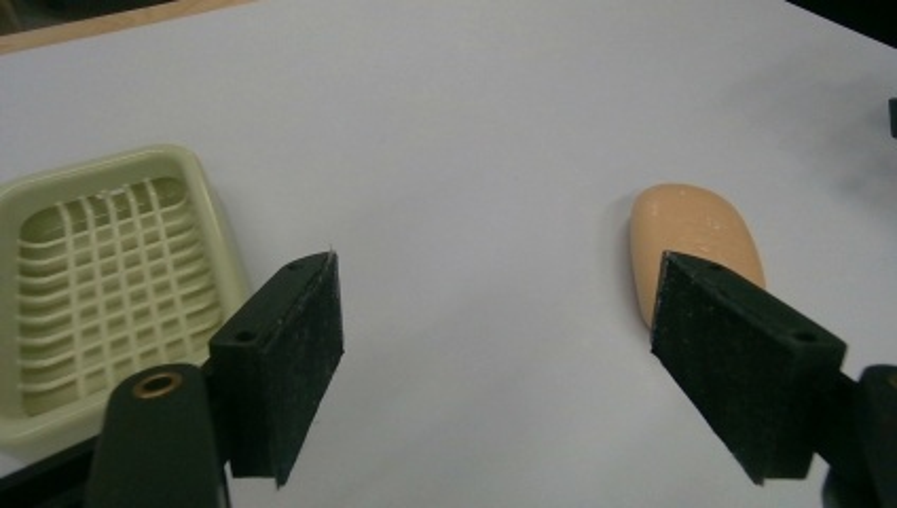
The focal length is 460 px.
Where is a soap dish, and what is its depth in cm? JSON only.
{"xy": [123, 278], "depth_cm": 18.3}
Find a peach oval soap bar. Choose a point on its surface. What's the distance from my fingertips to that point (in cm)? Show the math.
Where the fingertips would meet: at (487, 284), depth ≈ 11.4 cm
Peach oval soap bar: at (686, 221), depth ≈ 21.1 cm
Forward = object depth - fingertip depth = 21.1 - 11.4 = 9.7 cm
Right of the fingertips ≈ 10.0 cm
Down from the fingertips ≈ -2.3 cm
Straight-line distance = √(forward² + right² + down²) = √(9.7² + 10.0² + (-2.3)²) = 14.1 cm
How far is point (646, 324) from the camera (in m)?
0.20
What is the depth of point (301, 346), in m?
0.08
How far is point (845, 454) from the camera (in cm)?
6.2
